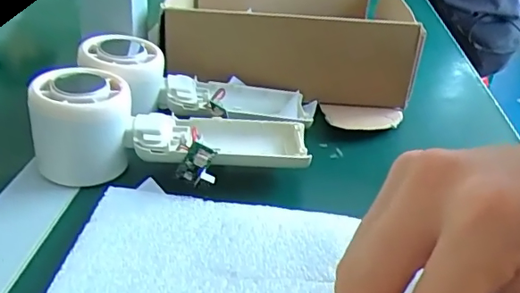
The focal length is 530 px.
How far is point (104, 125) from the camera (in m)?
0.295
